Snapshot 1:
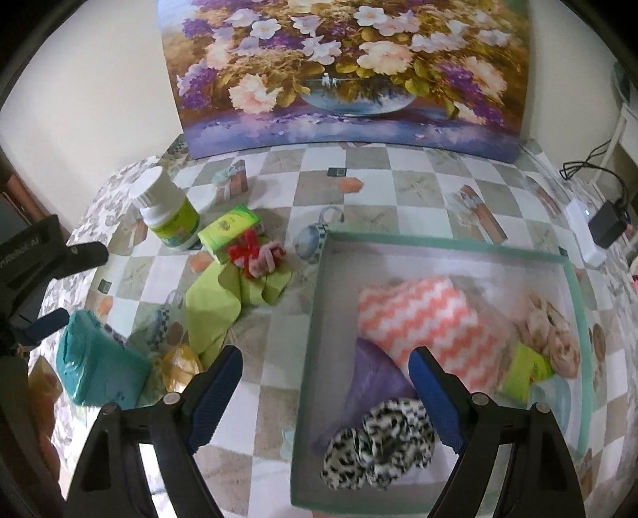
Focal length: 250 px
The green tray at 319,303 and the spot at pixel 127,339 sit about 24.4 centimetres from each other.
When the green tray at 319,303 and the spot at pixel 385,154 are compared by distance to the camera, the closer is the green tray at 319,303.
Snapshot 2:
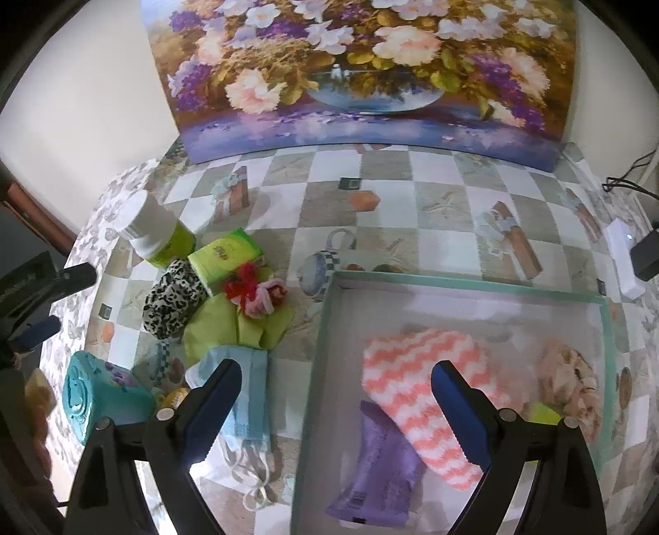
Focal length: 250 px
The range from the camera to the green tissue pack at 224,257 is 21.8 centimetres.
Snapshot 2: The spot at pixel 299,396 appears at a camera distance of 19.4 centimetres.
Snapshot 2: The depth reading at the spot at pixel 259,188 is 29.3 centimetres.
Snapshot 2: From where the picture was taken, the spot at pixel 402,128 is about 27.3 centimetres away.
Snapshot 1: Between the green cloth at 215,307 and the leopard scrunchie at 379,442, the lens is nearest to the leopard scrunchie.
